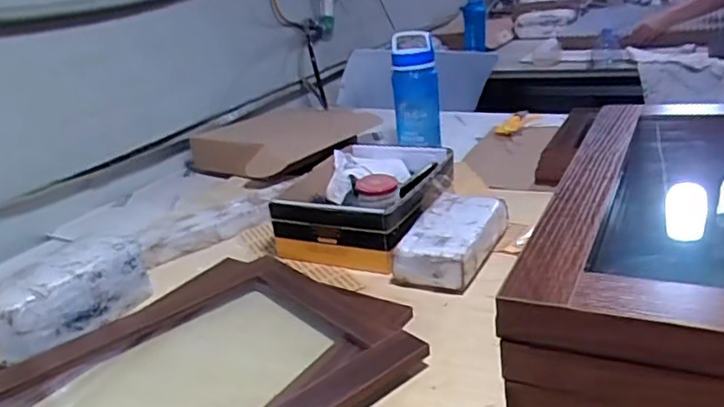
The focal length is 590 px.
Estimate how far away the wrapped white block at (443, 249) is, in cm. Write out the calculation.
Opposite edges: (393, 281), (504, 200)
Real size ≈ 20.7 cm
Size in the image = √((504 − 393)² + (281 − 200)²) = 137 px
Distance = focal length × real size ÷ size in the image = 590 × 20.7 ÷ 137 = 89.1 cm
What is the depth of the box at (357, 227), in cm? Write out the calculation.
Opposite edges: (269, 202), (433, 202)
Real size ≈ 28.3 cm
Size in the image = 433 − 269 = 164 px
Distance = focal length × real size ÷ size in the image = 590 × 28.3 ÷ 164 = 101.8 cm
